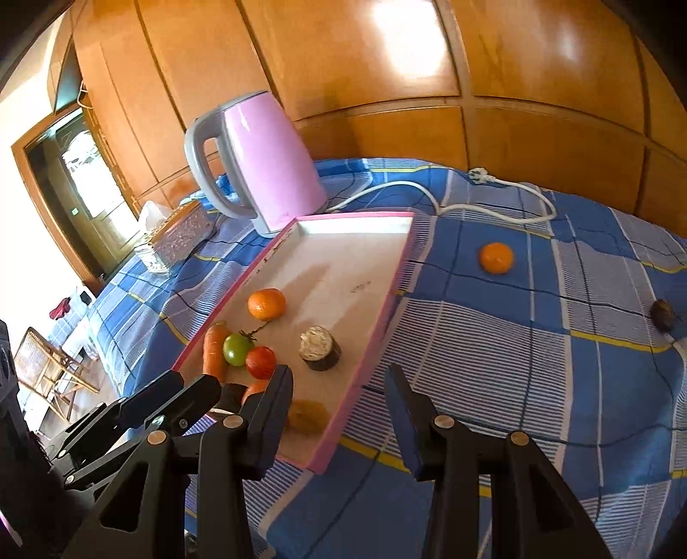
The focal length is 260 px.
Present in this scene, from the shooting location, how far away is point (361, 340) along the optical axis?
234 mm

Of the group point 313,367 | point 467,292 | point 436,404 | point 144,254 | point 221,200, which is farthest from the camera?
point 144,254

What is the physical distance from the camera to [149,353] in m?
0.280

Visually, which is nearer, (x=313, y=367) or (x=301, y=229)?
(x=313, y=367)

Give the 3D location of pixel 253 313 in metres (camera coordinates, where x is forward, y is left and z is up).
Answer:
(0.270, 0.089, -0.015)

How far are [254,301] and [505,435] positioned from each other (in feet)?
0.850

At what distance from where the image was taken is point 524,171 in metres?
0.349

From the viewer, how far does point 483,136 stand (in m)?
0.349

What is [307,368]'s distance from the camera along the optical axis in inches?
8.99

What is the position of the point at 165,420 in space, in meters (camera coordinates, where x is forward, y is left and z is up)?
(0.093, 0.079, -0.056)

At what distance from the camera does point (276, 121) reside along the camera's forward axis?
322 millimetres

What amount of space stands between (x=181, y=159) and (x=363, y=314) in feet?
2.904

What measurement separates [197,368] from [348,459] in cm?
18.9

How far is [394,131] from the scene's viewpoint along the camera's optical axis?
423 millimetres

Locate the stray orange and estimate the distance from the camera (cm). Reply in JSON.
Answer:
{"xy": [496, 257], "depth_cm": 24.0}

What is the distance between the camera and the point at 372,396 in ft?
0.639

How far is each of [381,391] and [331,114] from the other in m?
0.518

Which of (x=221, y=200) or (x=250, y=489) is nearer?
(x=250, y=489)
